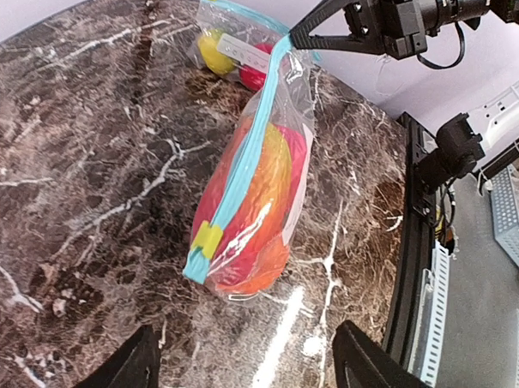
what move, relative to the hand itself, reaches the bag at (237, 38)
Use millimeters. 9 left, 119 up and 367 forward
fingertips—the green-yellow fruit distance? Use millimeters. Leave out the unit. 384
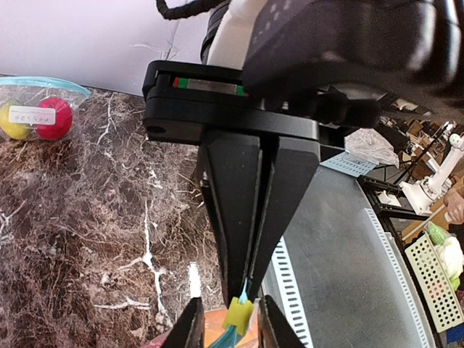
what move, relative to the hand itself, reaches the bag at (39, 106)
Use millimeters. 306 left, 60 up and 268 forward
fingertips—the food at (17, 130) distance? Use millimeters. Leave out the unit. 433
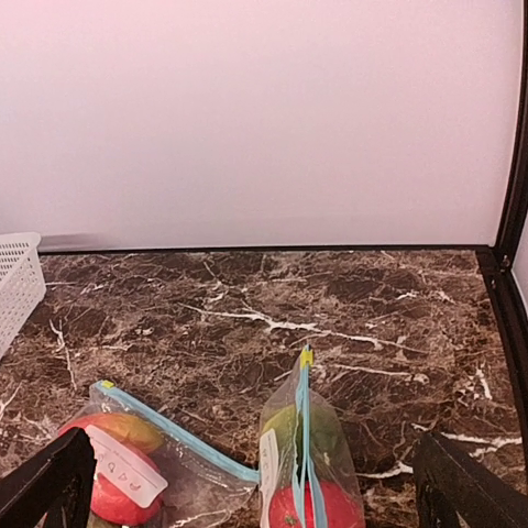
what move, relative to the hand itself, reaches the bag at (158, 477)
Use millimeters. 79 left, 191 down and 108 forward
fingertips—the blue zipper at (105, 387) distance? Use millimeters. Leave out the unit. 356
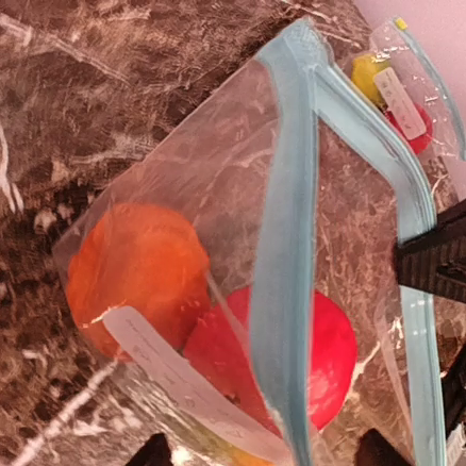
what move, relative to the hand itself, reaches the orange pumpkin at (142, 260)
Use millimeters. 54 left, 22 up and 80 forward
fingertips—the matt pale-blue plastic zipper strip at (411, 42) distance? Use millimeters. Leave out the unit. 433
